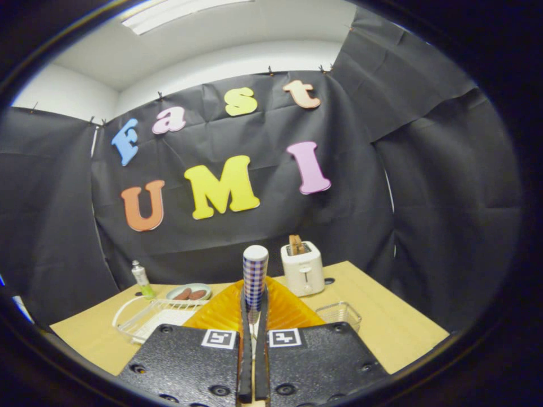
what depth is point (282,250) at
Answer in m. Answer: 0.661 m, roughly.
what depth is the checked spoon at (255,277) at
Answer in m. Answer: About 0.095 m from the camera.
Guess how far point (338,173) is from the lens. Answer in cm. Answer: Maybe 91.1 cm.
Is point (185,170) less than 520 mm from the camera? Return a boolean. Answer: false
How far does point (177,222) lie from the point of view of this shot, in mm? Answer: Depth: 848 mm.
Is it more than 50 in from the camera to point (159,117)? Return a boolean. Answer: false
